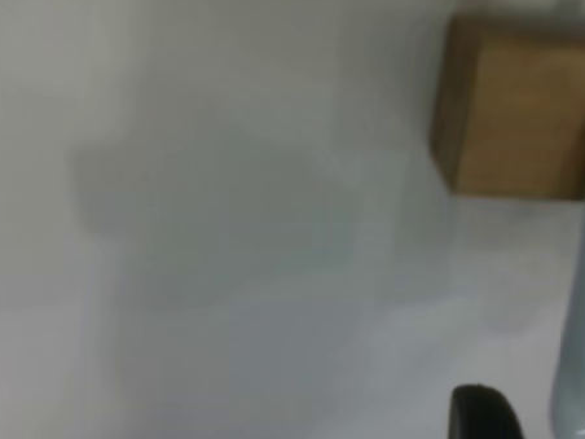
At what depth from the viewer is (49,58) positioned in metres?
0.177

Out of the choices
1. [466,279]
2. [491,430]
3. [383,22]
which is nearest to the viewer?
[491,430]

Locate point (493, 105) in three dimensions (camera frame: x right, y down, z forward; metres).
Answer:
(0.038, -0.021, 0.149)

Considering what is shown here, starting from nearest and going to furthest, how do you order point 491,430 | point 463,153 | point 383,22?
1. point 491,430
2. point 463,153
3. point 383,22

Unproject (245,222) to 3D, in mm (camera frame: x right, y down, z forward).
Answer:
(-11, 1, 193)

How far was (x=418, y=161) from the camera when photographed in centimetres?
18.7

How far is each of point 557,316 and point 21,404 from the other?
0.143m

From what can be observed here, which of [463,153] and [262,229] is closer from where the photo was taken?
[463,153]

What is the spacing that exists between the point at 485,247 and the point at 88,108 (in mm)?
100

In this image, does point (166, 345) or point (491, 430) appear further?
point (166, 345)

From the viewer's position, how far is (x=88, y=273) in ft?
0.648

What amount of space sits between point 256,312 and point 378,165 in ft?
0.162

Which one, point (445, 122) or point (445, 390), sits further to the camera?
point (445, 390)

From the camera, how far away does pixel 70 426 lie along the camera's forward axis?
0.704ft

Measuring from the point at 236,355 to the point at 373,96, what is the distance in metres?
0.076

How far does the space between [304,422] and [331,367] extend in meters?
0.019

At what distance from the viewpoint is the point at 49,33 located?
0.175 meters

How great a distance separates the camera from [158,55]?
6.97 inches

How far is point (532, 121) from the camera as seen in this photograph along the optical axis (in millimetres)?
150

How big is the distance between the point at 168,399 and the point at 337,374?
0.046m

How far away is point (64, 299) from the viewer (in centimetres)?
20.0

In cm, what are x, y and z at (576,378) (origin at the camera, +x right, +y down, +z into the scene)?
(5.5, 3.1, 15.1)

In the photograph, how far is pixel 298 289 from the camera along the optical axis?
200 millimetres
